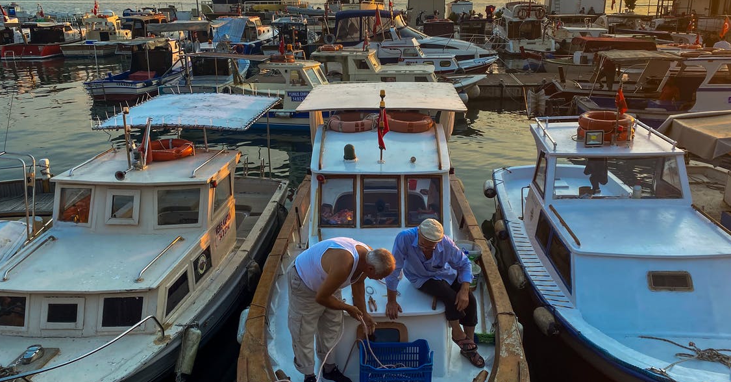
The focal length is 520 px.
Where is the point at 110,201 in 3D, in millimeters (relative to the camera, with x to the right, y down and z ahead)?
(-3621, 142, 7471)

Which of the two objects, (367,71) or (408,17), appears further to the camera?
(408,17)

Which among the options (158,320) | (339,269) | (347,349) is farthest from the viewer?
(158,320)

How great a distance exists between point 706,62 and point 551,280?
39.4 feet

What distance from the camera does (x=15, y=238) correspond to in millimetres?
9043

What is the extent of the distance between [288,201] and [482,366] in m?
8.90

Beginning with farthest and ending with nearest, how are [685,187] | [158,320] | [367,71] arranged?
[367,71]
[685,187]
[158,320]

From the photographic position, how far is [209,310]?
23.3 feet

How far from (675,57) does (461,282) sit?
14019mm

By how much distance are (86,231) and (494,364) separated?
581 centimetres

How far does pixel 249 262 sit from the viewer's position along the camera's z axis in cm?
820

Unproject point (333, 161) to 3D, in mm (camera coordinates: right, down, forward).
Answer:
(-437, -403, 7154)

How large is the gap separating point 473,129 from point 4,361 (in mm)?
17103

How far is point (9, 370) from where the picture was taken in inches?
218

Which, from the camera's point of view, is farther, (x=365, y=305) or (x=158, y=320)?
(x=158, y=320)

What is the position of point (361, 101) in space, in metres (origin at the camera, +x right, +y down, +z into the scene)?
(-0.07, -1.42, 8.30)

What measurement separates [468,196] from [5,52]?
131 ft

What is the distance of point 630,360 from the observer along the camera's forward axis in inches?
216

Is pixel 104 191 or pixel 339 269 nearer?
pixel 339 269

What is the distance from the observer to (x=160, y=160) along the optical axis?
8.40 metres

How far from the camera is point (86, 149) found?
1844 cm

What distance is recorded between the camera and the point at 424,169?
22.4 ft

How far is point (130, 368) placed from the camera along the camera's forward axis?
5782 millimetres
